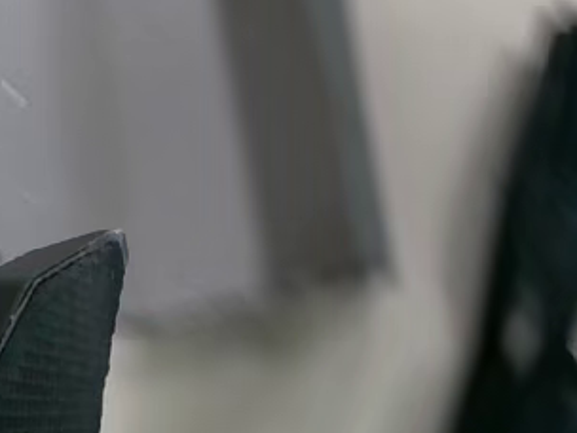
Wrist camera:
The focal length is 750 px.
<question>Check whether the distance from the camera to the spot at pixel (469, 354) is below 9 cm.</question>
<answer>nope</answer>
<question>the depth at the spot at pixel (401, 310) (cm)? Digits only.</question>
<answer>18.3</answer>
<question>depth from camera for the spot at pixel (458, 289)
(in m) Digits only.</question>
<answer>0.183</answer>
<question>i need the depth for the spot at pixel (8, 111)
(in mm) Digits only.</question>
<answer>188</answer>
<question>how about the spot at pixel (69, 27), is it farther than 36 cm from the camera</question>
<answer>nope</answer>
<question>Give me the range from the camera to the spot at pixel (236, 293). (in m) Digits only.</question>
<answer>0.184</answer>
